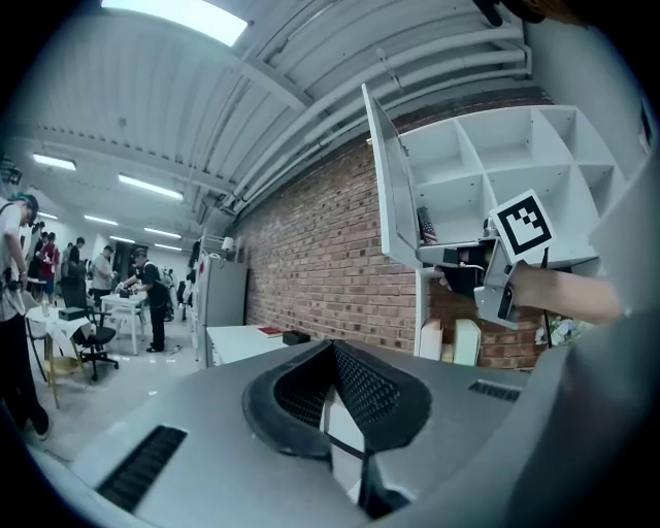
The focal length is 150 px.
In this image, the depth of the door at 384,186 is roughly 0.28 metres.
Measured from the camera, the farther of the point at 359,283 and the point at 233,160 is the point at 233,160.
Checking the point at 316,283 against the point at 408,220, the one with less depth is the point at 408,220.
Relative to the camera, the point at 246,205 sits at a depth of 2.64 metres.
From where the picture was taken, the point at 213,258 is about 1.63 metres away.
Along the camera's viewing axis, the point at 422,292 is 0.49 metres out.
